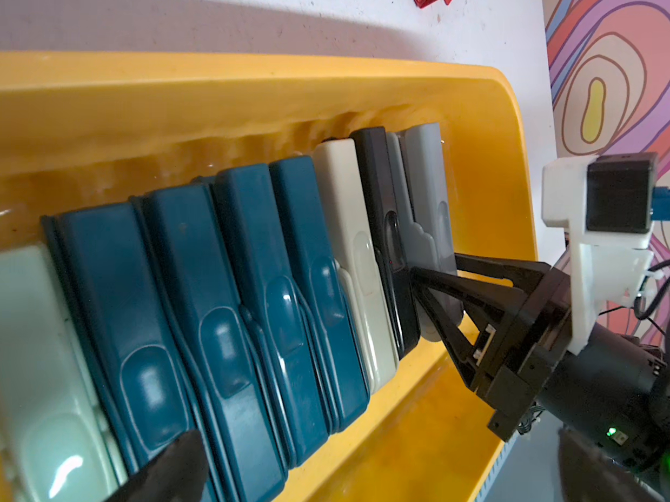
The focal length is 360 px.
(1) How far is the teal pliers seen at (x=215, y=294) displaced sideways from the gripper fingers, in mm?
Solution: Left: 65mm
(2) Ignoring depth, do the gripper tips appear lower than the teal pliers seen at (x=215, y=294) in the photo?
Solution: Yes
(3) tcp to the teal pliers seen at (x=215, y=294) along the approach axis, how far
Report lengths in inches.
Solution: 2.4in
